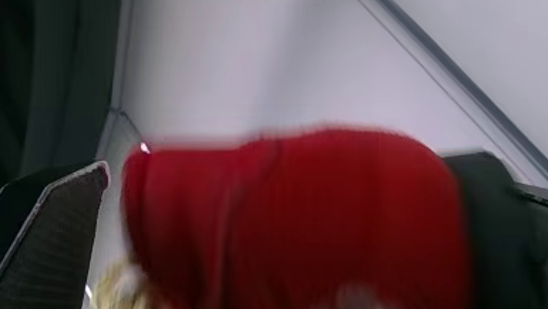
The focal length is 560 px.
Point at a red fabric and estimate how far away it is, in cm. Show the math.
Location: (256, 235)
Endpoints: (148, 276), (470, 276)
Apparent size = 470 - 148 = 322 px
Physical size ≈ 4.9 cm
Distance = focal length * physical size / apparent size = 560 * 4.9 / 322 = 8.5 cm
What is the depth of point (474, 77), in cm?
90.9
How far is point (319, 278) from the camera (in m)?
0.08
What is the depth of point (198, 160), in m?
0.09
